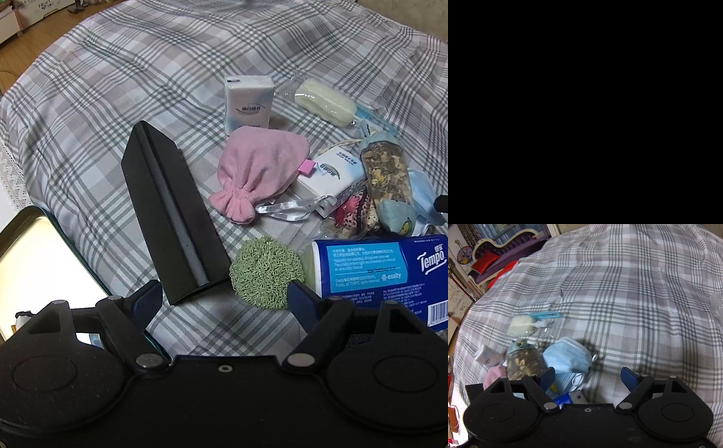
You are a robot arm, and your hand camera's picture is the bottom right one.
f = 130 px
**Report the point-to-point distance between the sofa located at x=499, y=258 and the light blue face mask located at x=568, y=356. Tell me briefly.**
Looks like 1.968 m.

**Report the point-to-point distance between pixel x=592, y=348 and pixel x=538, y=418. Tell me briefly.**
Looks like 0.183 m.

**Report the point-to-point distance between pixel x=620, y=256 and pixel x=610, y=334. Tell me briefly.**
Looks like 0.287 m.

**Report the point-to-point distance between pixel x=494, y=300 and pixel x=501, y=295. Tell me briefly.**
Looks like 0.047 m.

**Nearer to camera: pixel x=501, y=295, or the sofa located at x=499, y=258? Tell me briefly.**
It looks like pixel x=501, y=295 is nearer.

